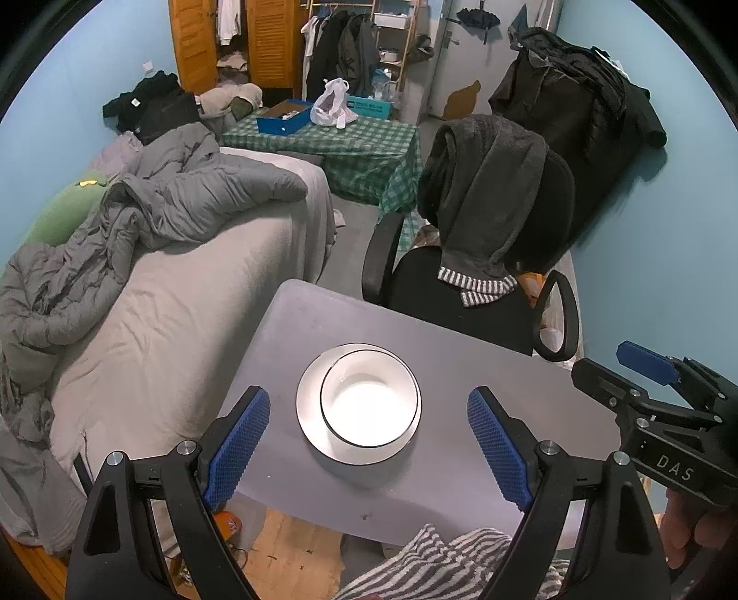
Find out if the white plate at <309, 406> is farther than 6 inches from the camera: yes
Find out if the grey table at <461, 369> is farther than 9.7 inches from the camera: yes
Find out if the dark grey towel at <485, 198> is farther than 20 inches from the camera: yes
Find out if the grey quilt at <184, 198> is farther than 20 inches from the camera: yes
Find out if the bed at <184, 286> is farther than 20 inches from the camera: yes
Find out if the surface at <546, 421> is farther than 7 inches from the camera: yes
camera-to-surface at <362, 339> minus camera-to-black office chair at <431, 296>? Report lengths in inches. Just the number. -12.5
